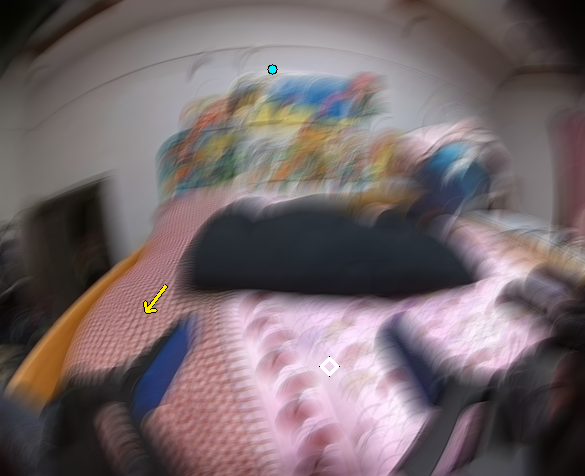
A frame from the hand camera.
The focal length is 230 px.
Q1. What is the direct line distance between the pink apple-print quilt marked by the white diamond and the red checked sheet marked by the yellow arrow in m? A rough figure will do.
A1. 0.23 m

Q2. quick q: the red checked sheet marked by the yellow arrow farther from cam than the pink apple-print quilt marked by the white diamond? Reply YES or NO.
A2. YES

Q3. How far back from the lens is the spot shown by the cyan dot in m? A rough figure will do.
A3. 1.09 m

